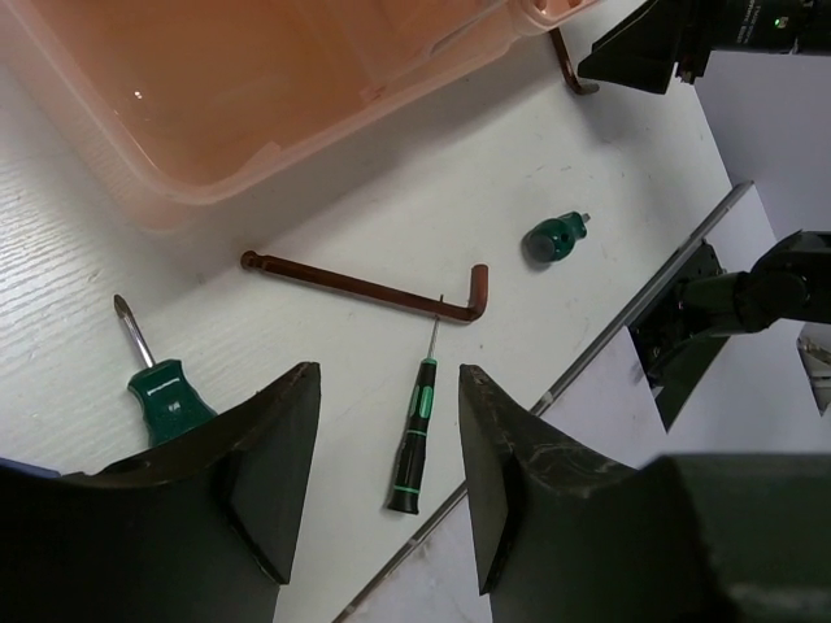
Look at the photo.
Question: Stitching this image onto the right end of a panorama, would the stubby green screwdriver seen at [174, 409] sit nearer the stitch line than the far edge? Answer in JSON.
Answer: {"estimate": "yes"}

Question: With the photo rotated by two full turns, is the black-green screwdriver seen at [405, 493] to the left or right of the brown L-shaped hex key seen at [273, 265]? Answer in JSON.
Answer: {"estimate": "right"}

Question: If objects are stored in an array ordered by image column, with index 0 at the left, which gets the last index: the black-green screwdriver seen at [405, 493] or the stubby green screwdriver seen at [174, 409]? Answer in JSON.
Answer: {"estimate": "the black-green screwdriver"}

Question: If the gripper moved sideways into the brown L-shaped hex key seen at [273, 265], which side of the gripper, left or right, would lead into the contact, as the camera sees it? Answer in JSON.
Answer: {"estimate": "left"}

